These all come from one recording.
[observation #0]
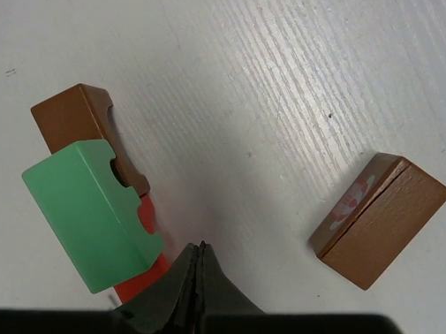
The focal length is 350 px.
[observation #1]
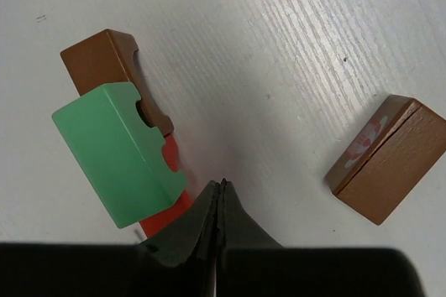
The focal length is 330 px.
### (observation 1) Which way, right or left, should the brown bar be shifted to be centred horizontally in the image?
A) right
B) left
A) right

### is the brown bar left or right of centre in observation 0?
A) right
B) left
B) left

